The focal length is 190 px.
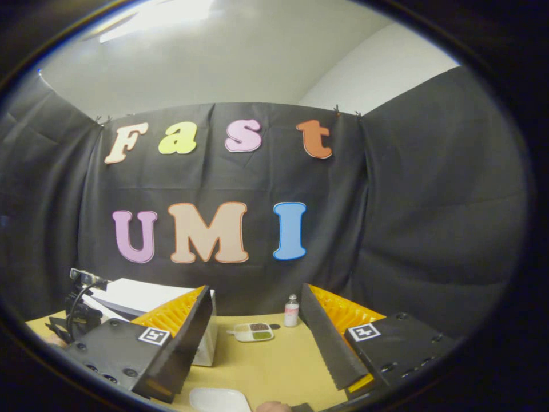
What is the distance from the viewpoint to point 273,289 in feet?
2.813

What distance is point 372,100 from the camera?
3.127 ft

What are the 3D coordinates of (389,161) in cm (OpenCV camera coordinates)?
(62.6, -27.4, 82.2)

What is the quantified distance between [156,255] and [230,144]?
748mm

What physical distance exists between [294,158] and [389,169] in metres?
0.531

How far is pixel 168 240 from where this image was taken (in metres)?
0.761

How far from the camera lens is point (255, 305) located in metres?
0.818

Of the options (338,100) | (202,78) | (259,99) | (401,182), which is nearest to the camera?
(401,182)

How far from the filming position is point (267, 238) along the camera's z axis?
878 millimetres

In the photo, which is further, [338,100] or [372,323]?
[338,100]

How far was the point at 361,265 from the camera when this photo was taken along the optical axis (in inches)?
35.70

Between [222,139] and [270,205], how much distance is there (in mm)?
473

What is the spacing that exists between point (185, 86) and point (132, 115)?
135.4 centimetres

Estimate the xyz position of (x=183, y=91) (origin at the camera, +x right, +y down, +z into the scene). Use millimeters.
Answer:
(-1137, -1739, 1728)

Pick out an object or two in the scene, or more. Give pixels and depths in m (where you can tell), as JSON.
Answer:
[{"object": "plate", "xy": [219, 399]}, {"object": "small bottle", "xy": [291, 311], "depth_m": 0.698}, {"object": "microwave", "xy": [139, 292], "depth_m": 0.468}]

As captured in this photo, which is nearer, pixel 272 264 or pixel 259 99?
pixel 272 264

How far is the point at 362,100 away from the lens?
1.058 meters

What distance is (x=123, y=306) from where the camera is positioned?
0.321 metres
